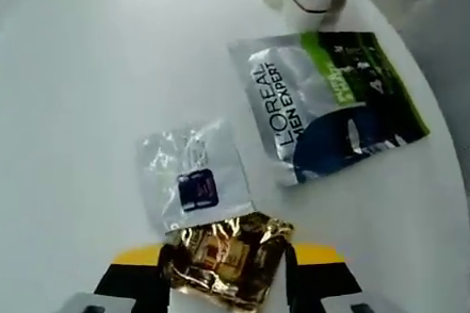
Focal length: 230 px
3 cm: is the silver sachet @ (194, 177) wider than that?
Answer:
Yes
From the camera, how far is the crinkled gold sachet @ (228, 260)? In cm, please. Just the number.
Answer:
12.0
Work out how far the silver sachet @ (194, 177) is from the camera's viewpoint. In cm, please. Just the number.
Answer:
13.7
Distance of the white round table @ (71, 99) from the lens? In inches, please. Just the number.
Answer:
6.3
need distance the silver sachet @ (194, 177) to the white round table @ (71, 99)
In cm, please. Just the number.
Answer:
12.7
